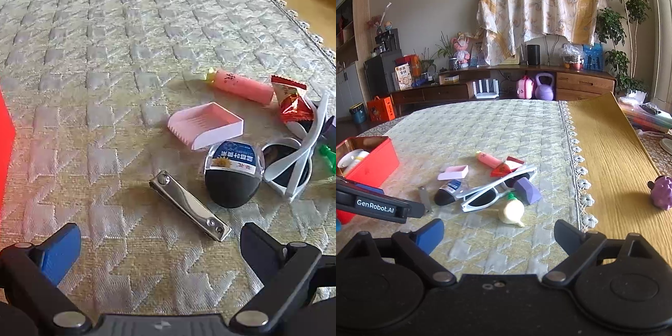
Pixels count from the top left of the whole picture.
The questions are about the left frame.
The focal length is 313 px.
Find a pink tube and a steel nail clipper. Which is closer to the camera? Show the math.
Pink tube: pixel (242, 85), depth ≈ 25.5 cm
Steel nail clipper: pixel (189, 205), depth ≈ 18.9 cm
Depths: 18.9 < 25.5
Closer to the camera: steel nail clipper
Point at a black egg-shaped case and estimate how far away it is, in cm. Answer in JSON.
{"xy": [232, 176], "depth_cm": 19.4}
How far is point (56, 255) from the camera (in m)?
0.109
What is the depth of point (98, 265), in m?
0.168
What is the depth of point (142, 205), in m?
0.194
